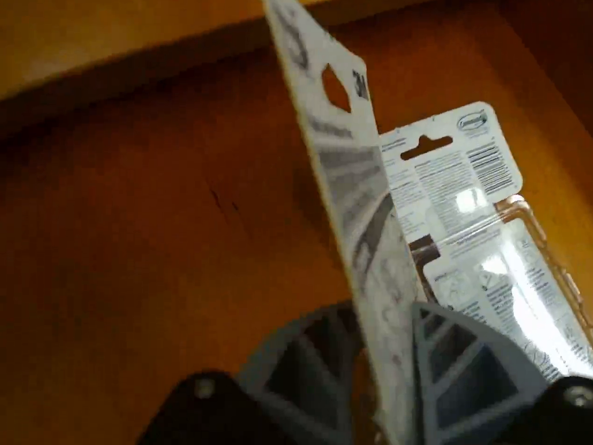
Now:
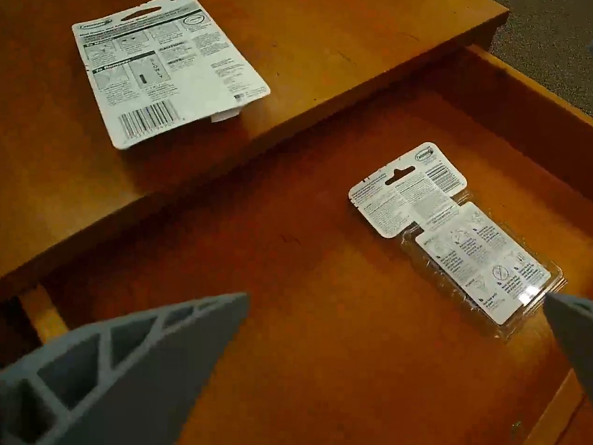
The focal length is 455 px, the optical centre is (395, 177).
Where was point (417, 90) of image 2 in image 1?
[481, 5]
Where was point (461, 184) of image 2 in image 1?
[514, 185]
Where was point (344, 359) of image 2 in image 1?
hidden
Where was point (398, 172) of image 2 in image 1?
[425, 142]
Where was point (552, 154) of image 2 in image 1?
out of view
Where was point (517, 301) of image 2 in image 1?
hidden
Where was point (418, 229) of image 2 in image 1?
[432, 250]
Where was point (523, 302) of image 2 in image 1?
hidden
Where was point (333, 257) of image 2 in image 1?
[290, 252]
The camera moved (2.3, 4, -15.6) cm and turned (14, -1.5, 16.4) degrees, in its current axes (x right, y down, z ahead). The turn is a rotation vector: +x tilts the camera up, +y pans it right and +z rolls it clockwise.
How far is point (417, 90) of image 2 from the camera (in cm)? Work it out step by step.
Same point in image 1: (481, 5)
Lens distortion: small
With the camera's turn undone = (481, 5) rotated by (-14, 1.5, -16.4) degrees = (454, 104)
Disparity in x = 454 - 417 = 37 px
Pixels from centre = 454 - 395 = 59 px
Depth = (focal length * move right - pixels from centre * move ahead) / disparity = (455 * 2.3 - 59 * (-15.6)) / 37 = (1046.5 - (-920.4)) / 37 = 1966.9 / 37 = 53.2 cm
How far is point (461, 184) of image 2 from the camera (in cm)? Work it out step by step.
Same point in image 1: (514, 185)
Lens distortion: small
With the camera's turn undone = (514, 185) rotated by (-14, 1.5, -16.4) degrees = (543, 260)
Disparity in x = 543 - 461 = 82 px
Pixels from centre = 543 - 395 = 148 px
Depth = (focal length * move right - pixels from centre * move ahead) / disparity = (455 * 2.3 - 148 * (-15.6)) / 82 = (1046.5 - (-2308.8)) / 82 = 3355.3 / 82 = 40.9 cm
